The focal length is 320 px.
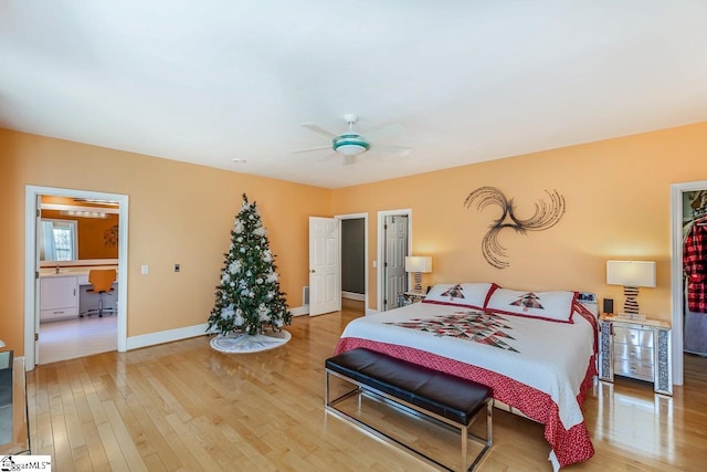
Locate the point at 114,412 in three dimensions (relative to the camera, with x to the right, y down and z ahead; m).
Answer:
(-2.10, 1.56, 2.78)

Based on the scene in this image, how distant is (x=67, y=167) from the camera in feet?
12.9

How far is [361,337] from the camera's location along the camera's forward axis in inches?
132

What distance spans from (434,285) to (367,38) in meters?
3.89

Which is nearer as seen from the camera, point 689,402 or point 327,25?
point 327,25

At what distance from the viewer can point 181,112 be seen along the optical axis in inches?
122

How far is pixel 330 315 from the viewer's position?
21.5 feet

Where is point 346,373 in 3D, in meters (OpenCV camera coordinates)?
(-0.06, 1.19, 2.74)

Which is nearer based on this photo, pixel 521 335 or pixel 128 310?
pixel 521 335

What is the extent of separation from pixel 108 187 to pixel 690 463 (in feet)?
20.9

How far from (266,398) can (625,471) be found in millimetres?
2813

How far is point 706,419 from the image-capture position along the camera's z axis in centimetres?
271

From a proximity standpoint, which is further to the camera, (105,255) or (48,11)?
(105,255)

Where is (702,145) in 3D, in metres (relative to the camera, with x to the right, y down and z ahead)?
(3.64, -0.94, 3.29)

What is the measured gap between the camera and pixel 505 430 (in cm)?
257

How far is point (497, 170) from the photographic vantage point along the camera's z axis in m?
4.71

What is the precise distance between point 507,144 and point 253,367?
4221 millimetres

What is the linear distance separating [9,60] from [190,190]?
2832 millimetres

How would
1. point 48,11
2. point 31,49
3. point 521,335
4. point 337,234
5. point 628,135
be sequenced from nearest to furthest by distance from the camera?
1. point 48,11
2. point 31,49
3. point 521,335
4. point 628,135
5. point 337,234

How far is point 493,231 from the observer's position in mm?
4754

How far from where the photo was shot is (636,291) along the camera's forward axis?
11.8ft

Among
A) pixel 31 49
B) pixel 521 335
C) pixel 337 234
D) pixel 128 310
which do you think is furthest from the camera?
pixel 337 234

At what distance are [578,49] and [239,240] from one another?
4479 mm
